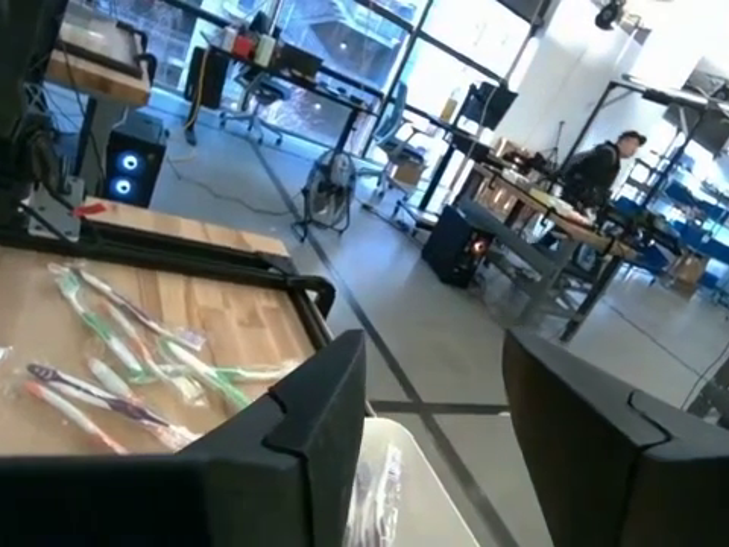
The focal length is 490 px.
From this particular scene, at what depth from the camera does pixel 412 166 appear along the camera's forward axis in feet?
15.434

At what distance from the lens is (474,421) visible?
7.321ft

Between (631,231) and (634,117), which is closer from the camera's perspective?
(631,231)

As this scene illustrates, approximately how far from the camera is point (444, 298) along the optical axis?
3.392 metres

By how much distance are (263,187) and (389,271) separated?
1.214m

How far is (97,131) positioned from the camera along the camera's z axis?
63.10 inches

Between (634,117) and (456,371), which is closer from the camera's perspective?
(456,371)

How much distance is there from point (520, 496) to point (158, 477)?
7.060 ft

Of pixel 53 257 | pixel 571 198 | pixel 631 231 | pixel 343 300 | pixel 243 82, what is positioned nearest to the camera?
pixel 53 257

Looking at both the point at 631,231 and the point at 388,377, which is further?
the point at 631,231

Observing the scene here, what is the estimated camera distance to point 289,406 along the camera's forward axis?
7.1cm

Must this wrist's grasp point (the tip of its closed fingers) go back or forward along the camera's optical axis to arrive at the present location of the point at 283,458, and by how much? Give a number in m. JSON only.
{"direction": "back", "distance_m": 0.051}

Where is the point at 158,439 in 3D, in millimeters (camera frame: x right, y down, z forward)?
(-172, 140, 428)

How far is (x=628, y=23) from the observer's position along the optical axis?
4.533 m

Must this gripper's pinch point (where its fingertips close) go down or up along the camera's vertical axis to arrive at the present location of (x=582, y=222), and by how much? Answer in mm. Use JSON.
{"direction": "up", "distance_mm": 364}

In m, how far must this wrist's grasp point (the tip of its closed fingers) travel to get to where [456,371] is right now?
2.544

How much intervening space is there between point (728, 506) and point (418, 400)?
2.233m

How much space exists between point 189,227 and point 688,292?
19.312 feet

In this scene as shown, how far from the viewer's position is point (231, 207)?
3228 millimetres

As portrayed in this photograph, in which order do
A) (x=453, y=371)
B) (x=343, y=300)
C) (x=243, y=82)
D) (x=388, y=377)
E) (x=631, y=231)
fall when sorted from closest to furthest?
(x=388, y=377) < (x=453, y=371) < (x=343, y=300) < (x=631, y=231) < (x=243, y=82)

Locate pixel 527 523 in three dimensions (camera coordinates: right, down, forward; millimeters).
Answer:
(605, 925, 1793)

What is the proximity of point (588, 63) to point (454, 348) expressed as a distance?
3518 millimetres

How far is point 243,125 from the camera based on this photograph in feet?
15.449

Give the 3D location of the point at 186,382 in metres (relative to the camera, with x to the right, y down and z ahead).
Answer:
(-0.174, 0.106, 0.498)

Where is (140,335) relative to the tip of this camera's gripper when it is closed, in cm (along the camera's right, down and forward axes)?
(-25.1, 4.7, 42.4)

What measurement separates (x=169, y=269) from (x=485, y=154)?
11.669ft

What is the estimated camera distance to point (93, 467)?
0.120 ft
